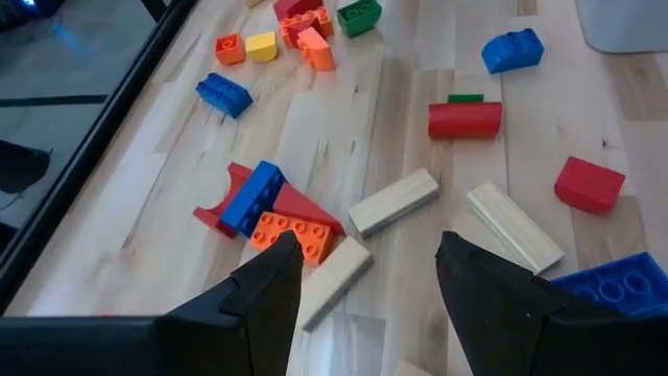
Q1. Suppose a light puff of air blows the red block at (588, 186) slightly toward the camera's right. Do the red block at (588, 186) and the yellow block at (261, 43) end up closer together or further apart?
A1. further apart

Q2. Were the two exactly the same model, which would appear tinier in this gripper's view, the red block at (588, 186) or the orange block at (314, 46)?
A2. the orange block

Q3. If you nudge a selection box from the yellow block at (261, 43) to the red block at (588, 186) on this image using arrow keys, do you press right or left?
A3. right

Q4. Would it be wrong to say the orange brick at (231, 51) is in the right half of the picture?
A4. yes

